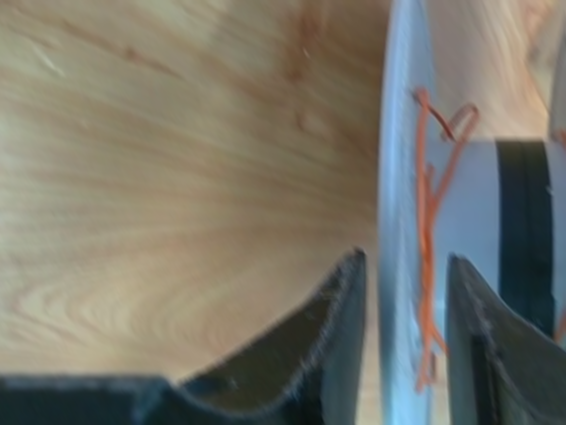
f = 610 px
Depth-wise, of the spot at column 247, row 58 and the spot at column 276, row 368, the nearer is the spot at column 276, row 368.
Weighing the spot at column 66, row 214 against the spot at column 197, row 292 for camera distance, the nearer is the spot at column 66, row 214.
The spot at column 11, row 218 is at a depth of 191 millimetres.
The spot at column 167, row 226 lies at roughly 227 millimetres from the camera.
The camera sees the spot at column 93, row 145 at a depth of 196 millimetres.
